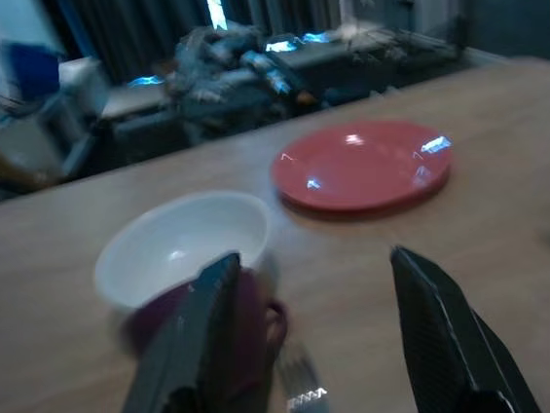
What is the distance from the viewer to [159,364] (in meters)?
0.072

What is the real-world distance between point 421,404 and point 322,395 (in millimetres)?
195

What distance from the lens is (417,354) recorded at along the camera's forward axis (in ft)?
0.287

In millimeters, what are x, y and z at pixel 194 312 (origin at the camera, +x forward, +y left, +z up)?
(83, 17, -22)

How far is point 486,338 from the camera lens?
0.243 ft

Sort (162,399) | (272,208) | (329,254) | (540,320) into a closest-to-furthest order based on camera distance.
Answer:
(162,399) < (540,320) < (329,254) < (272,208)

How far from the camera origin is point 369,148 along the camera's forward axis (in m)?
0.525

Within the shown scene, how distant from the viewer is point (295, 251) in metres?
0.391

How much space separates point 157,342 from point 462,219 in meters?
0.359

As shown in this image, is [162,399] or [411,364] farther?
[411,364]

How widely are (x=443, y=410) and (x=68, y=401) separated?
1.019 ft

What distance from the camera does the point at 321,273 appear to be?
35.9 cm

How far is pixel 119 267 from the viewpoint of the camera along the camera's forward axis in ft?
1.224

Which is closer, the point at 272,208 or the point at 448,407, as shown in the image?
the point at 448,407

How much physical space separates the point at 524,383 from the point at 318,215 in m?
0.367

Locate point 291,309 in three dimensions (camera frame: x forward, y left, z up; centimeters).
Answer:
(33.0, -1.4, -8.4)

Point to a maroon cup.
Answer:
(254, 321)

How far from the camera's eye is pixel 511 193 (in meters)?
0.391
